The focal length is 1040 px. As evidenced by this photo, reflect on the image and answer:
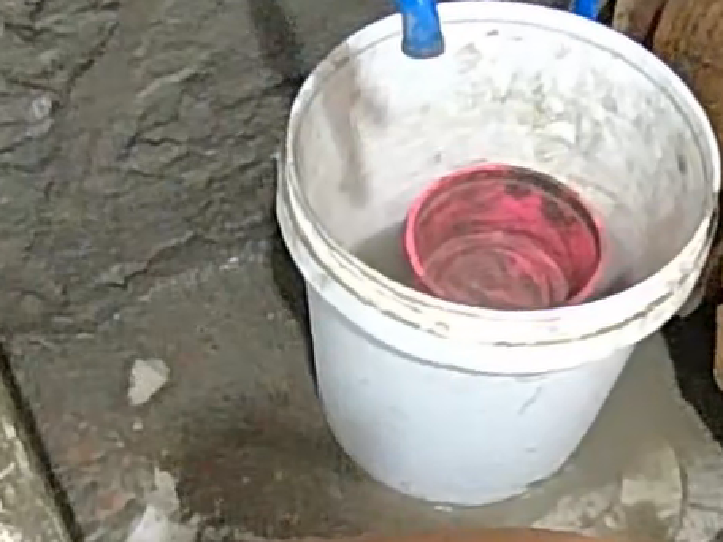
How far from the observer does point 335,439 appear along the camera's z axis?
91.1 centimetres

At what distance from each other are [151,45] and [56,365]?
0.326m

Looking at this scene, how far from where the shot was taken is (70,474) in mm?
903

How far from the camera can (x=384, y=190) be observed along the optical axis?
0.923 m

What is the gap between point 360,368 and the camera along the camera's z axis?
77.3 centimetres

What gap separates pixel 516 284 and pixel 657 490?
215 mm

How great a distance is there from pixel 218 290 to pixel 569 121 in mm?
373

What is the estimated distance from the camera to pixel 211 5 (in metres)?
0.812

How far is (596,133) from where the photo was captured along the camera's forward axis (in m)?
0.853

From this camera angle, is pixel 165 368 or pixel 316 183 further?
pixel 165 368

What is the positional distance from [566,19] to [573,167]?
13.7cm

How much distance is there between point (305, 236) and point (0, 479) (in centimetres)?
28.4

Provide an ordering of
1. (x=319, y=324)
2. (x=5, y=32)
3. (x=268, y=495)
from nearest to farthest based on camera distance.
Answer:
(x=5, y=32)
(x=319, y=324)
(x=268, y=495)

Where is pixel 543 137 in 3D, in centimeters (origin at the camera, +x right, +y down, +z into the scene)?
(15.2, -11.2, 88.4)

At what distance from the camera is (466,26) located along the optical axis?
832 millimetres

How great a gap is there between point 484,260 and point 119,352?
352 mm

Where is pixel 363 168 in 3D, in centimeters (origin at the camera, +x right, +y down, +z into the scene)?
(0.2, -8.7, 88.8)

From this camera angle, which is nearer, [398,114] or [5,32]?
[5,32]

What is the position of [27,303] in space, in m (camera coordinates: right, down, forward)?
(-0.311, 0.030, 0.957)

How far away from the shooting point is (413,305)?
65.7cm

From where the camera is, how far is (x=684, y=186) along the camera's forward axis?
77.4cm

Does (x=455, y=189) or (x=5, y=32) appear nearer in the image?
(x=5, y=32)

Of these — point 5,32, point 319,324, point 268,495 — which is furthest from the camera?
point 268,495
